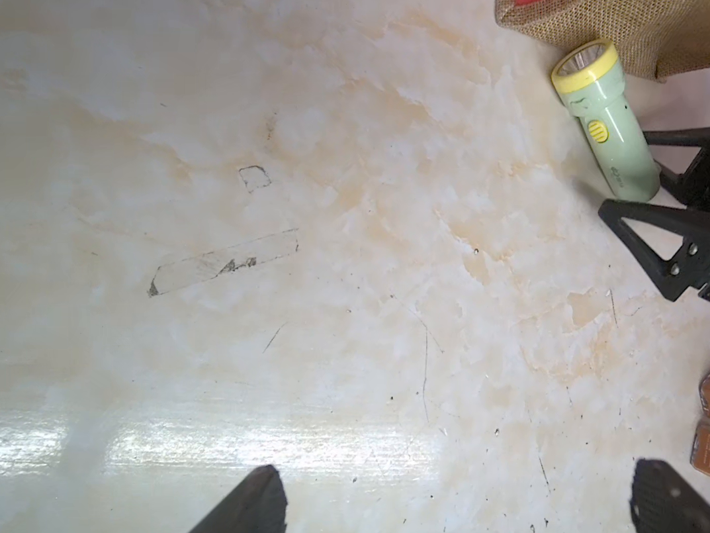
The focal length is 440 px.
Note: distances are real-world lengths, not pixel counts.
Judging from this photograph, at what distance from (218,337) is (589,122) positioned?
0.267m

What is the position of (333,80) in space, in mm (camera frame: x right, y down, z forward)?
(-9, -95, 246)

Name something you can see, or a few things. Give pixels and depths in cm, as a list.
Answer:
- flashlight (609,134): 28.3 cm

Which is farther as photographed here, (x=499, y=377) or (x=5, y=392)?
(x=499, y=377)

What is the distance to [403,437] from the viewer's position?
286 millimetres

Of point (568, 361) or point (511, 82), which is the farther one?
point (568, 361)

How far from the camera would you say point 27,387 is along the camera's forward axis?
22.1 cm

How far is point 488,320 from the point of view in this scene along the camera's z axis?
0.981 ft

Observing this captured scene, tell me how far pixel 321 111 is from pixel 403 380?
157mm

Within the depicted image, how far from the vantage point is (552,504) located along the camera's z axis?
1.117 feet

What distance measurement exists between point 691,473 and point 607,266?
0.260 meters

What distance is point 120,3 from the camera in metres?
0.213

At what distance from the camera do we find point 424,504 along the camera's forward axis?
297mm

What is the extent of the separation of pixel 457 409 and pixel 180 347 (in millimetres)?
171

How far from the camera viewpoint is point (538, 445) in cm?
32.9

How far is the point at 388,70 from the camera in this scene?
0.255m

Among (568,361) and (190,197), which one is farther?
(568,361)

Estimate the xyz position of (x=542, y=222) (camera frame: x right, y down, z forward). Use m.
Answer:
(0.139, -0.030, 0.306)
